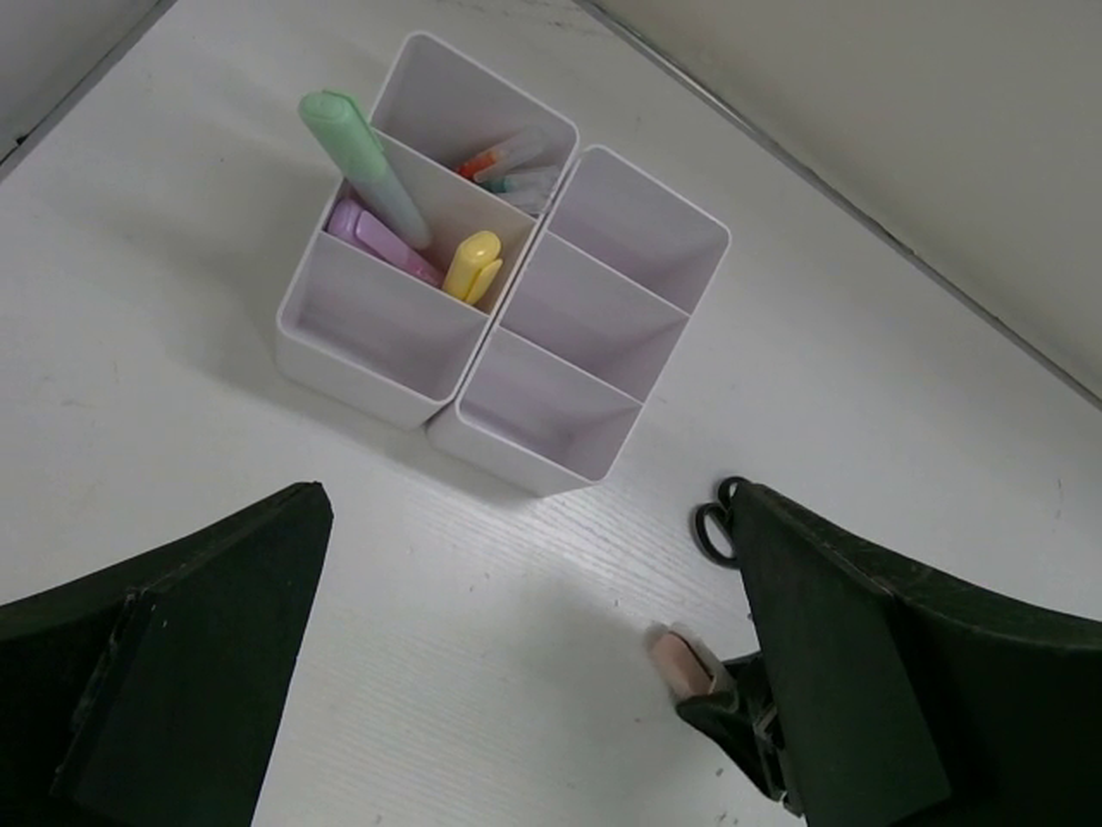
narrower than 53mm, the yellow highlighter located at (476, 262)? Answer: yes
How far is the yellow highlighter located at (476, 262) away from the purple highlighter located at (353, 224)? [millimeters] Answer: It's about 64mm.
I'd like the distance from the camera to the green highlighter located at (331, 116). [millimeters] Answer: The green highlighter located at (331, 116) sits about 267mm away.
Camera distance of the purple highlighter located at (353, 224)? [millimeters] Answer: That's 326mm.
